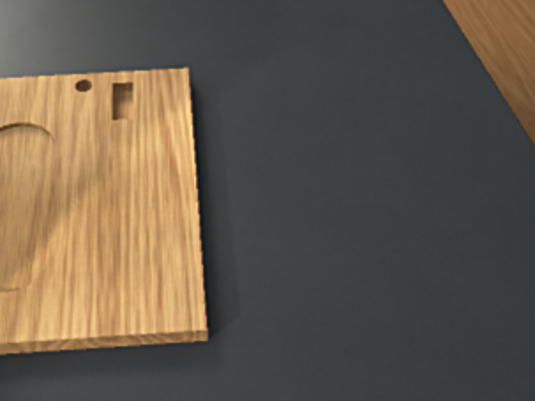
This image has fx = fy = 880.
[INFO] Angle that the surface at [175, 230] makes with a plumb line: 90°
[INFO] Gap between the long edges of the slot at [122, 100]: 12mm
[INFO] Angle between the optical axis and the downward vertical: 38°
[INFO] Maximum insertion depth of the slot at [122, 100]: 7mm
